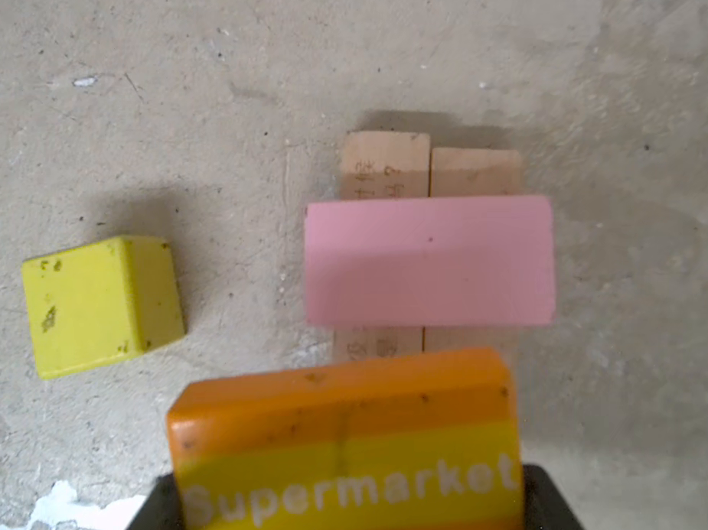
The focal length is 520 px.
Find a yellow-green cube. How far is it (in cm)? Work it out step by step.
Pixel: (101, 304)
Opposite edges: (88, 245), (117, 363)
Size in the image = sqrt((117 - 88)**2 + (363 - 245)**2) = 122 px
True size ~ 2.9 cm
Distance = focal length * true size / size in the image = 520 * 2.9 / 122 = 12.4 cm
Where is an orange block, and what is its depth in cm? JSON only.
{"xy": [344, 453], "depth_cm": 8.4}
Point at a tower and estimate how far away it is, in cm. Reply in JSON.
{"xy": [430, 261], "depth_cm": 12.5}
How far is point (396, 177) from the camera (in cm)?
14.2
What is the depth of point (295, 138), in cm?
16.0
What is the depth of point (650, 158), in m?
0.15
